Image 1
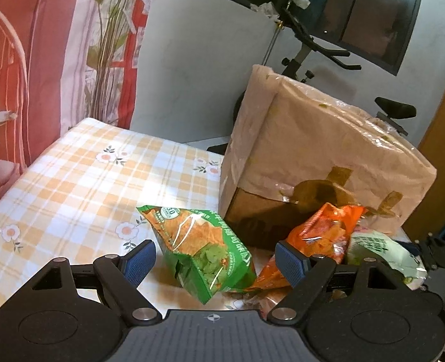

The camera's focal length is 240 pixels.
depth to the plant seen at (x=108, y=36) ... 471 mm
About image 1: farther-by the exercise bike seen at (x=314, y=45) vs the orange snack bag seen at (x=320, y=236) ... 788 mm
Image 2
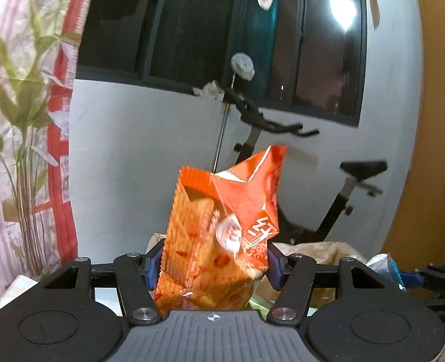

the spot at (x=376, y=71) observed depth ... 1049 mm
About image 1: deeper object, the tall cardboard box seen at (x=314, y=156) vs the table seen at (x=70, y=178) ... The table
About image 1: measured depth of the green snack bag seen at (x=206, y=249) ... 216 mm
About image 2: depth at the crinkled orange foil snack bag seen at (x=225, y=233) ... 116 mm
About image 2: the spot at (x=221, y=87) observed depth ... 1624 mm
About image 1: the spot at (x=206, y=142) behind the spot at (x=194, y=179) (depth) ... 1265 mm
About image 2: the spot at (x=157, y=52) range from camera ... 1225 mm
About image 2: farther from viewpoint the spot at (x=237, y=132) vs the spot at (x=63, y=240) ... The spot at (x=237, y=132)
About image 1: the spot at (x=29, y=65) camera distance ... 258 mm
